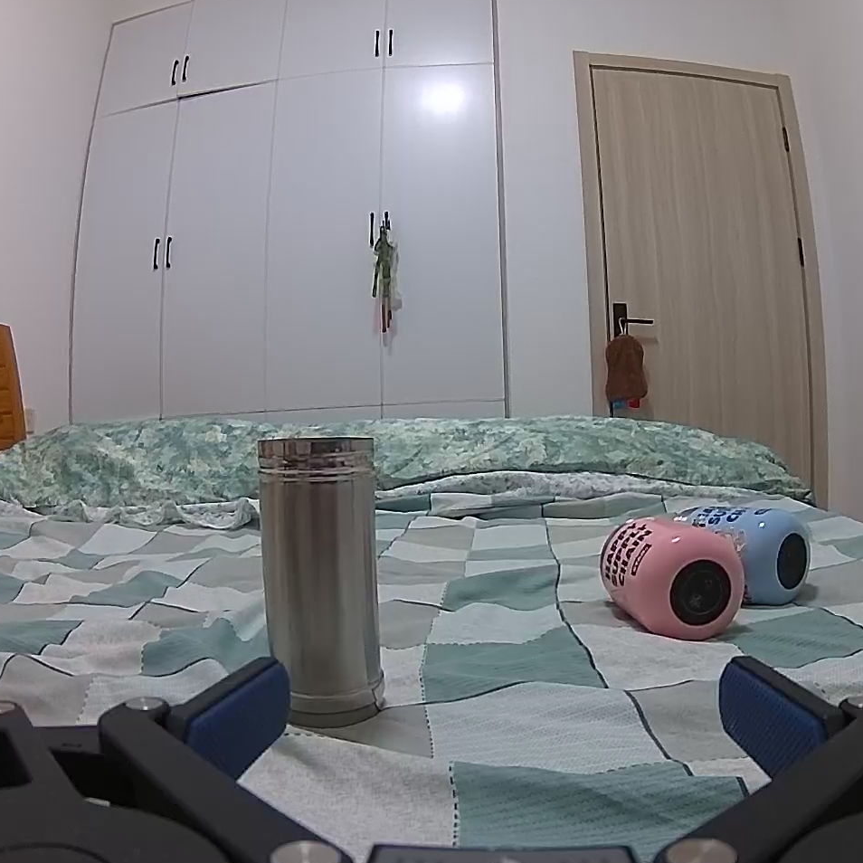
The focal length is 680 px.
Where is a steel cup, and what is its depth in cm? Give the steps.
Location: (320, 579)
Opposite edges: (263, 584), (376, 579)
Apparent span = sqrt((376 - 263)^2 + (584 - 579)^2) = 113 px
True span ≈ 5.8 cm
Depth = focal length * true span / apparent span = 680 * 5.8 / 113 = 34.9 cm
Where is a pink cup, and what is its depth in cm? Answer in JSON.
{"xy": [668, 567], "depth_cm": 43.7}
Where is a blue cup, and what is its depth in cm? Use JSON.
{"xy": [759, 547], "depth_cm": 50.6}
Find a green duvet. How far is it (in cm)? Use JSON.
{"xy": [418, 450], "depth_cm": 117.4}
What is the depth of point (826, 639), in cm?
39.7
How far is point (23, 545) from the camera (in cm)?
81.0
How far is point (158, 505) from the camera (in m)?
1.053
